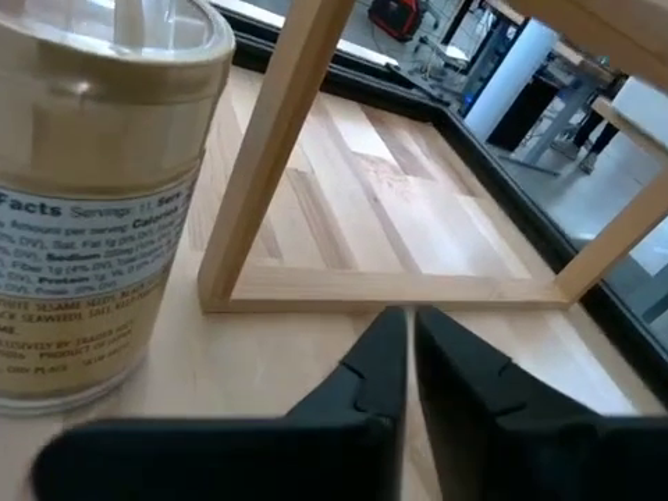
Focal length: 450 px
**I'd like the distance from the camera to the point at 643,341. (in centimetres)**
Looks like 29.5 cm.

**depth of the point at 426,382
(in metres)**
Estimated at 0.083 m.

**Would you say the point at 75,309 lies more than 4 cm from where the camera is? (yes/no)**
Yes.

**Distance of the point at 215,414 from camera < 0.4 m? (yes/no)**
Yes.

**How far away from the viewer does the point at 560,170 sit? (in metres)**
I'd say 3.262 m.

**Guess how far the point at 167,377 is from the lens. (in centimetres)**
It's roughly 15.5 cm from the lens.

